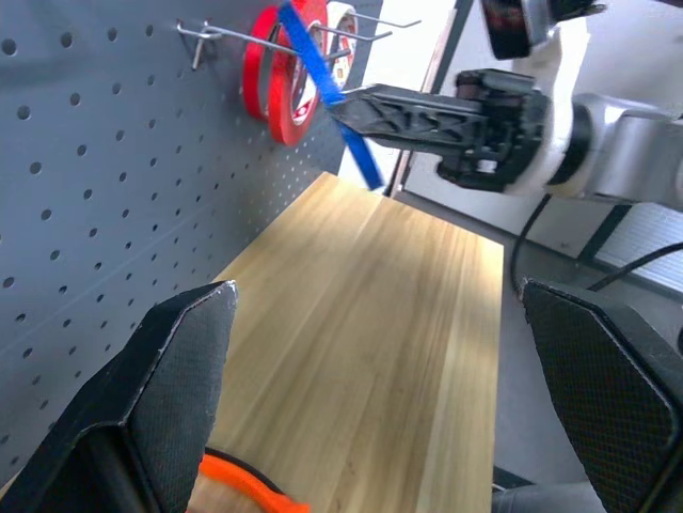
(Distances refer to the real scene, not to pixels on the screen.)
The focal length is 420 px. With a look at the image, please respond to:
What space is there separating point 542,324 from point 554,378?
0.042 feet

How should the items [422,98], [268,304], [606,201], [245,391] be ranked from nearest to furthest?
[422,98]
[606,201]
[245,391]
[268,304]

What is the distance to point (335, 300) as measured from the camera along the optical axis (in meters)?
0.425

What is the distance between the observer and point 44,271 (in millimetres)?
208

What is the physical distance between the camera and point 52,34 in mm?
162

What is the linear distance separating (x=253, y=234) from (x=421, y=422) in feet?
0.822

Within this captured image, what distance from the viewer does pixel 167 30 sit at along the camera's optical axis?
0.214 metres

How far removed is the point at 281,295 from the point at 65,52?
0.273 metres

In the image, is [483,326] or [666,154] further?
[483,326]

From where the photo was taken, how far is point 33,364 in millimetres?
230

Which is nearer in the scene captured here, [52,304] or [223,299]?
[223,299]

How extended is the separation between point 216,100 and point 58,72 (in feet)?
0.393

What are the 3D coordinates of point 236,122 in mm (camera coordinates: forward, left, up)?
(318, 79, 104)

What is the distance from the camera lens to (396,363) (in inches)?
15.08

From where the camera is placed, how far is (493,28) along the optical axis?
221 mm

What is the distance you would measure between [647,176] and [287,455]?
11.30 inches

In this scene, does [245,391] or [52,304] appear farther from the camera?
[245,391]

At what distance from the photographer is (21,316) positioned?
0.693 feet

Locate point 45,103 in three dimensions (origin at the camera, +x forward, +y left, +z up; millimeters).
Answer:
(170, 120, 64)

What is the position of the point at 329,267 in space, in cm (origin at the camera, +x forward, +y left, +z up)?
(46.2, 1.2, -0.8)

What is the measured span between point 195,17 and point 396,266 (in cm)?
33.4

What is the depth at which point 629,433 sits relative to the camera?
66mm

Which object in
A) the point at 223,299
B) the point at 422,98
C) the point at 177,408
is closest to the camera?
the point at 177,408
